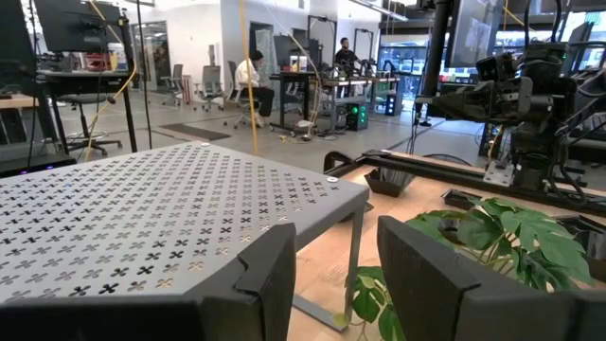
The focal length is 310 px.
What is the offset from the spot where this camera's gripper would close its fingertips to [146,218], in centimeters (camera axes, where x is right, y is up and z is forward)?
(-10.3, -0.7, 6.8)

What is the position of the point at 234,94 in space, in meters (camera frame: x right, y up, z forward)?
(-1.202, 1.340, 5.181)

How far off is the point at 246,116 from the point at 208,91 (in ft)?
3.996

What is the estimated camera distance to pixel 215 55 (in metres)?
5.915

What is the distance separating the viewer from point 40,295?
0.383ft

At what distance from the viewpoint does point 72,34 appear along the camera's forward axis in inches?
83.60

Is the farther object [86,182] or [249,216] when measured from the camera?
[86,182]

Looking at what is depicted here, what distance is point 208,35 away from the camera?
228.13 inches

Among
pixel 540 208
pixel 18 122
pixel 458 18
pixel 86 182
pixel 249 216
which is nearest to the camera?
pixel 249 216

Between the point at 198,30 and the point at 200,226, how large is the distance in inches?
256.54

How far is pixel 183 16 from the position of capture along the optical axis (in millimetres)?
5655

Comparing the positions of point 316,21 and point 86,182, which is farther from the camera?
point 316,21

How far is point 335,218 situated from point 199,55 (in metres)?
6.458

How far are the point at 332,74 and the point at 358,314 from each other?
4.841 meters

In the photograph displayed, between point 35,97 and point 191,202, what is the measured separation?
2.732 metres

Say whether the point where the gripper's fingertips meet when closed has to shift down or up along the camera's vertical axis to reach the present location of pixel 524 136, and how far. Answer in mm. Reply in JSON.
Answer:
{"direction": "up", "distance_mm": 91}

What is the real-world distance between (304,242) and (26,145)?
272.3 cm

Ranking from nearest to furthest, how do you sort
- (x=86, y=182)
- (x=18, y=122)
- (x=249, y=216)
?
(x=249, y=216), (x=86, y=182), (x=18, y=122)

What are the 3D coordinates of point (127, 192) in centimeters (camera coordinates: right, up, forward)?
(-12.3, -1.3, 21.0)

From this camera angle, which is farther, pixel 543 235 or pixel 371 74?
pixel 371 74

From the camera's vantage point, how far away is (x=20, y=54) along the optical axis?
6.741 ft

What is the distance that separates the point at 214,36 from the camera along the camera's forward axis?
19.062 ft

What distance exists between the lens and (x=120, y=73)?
7.509 feet

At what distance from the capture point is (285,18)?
543.0 centimetres

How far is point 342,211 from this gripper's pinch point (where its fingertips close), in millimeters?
116

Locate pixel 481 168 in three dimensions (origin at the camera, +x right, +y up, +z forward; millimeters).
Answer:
(457, 14, 791)

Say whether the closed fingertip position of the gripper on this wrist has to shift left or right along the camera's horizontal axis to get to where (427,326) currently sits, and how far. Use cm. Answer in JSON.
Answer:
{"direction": "right", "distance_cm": 1.9}
